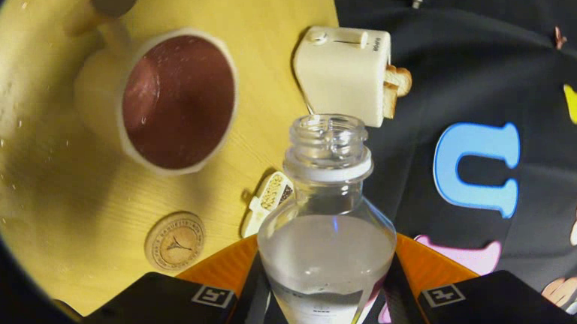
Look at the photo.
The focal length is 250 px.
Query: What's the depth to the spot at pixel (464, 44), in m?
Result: 0.648
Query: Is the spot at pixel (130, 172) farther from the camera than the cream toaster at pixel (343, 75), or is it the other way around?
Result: cream toaster at pixel (343, 75)
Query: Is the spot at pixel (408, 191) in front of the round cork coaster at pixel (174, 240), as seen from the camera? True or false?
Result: false
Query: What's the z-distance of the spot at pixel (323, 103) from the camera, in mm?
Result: 454
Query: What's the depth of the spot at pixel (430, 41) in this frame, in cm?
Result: 69.6
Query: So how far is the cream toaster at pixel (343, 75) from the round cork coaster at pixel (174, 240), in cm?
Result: 35.0
